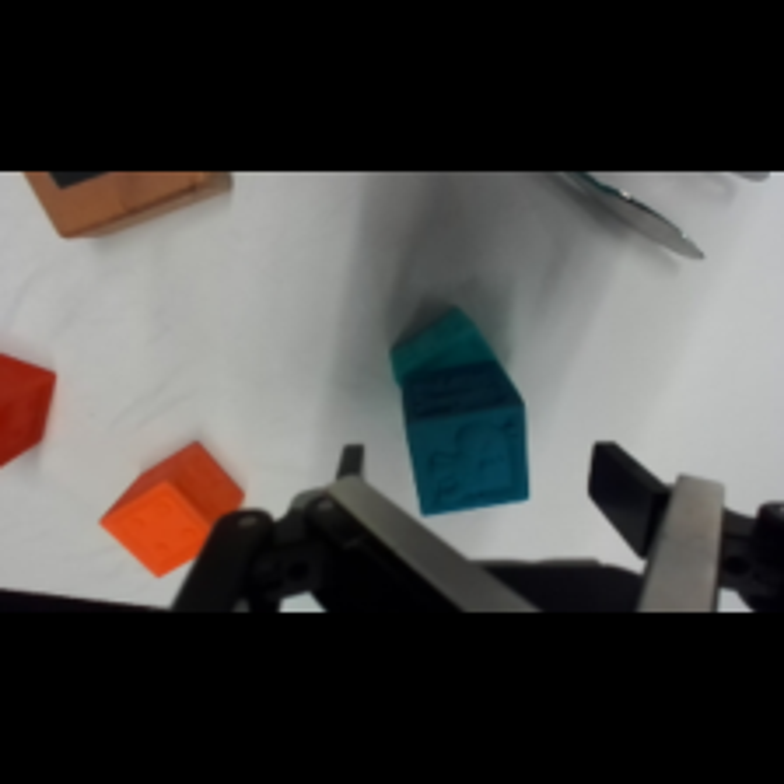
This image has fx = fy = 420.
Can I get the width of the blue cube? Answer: About 0.051 m.
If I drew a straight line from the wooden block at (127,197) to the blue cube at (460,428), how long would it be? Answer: About 0.203 m.
